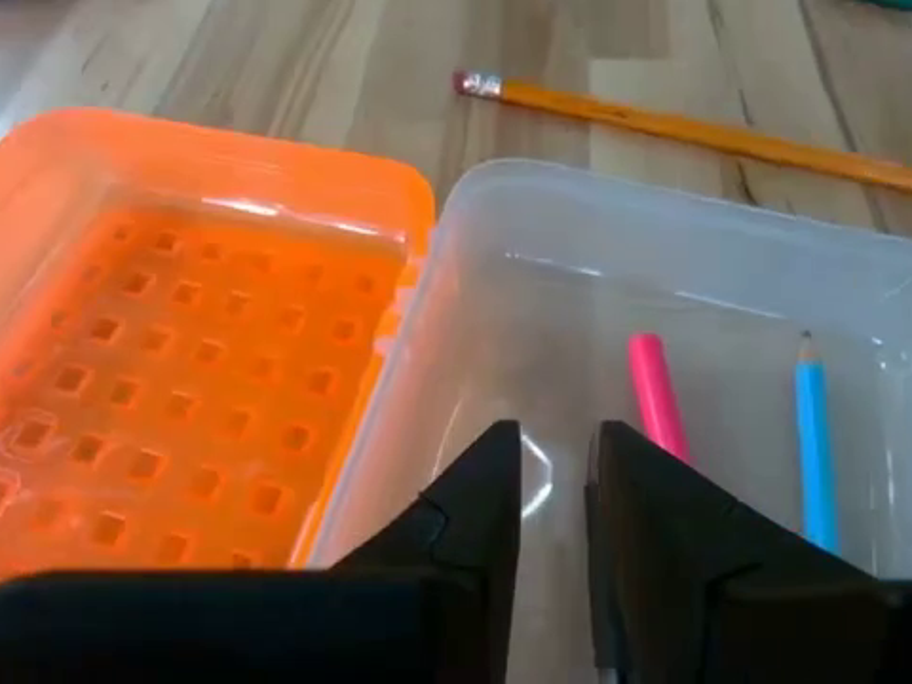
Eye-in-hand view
Which way, and how far, should the hand shift sideways to be centered on the blue pencil at (812, 447)? Roughly is fine. Probably 6 cm right.
Determine the left-right offset of the pink pen at (660, 401) from the fingertips. Roughly is fine. About 3 cm right.
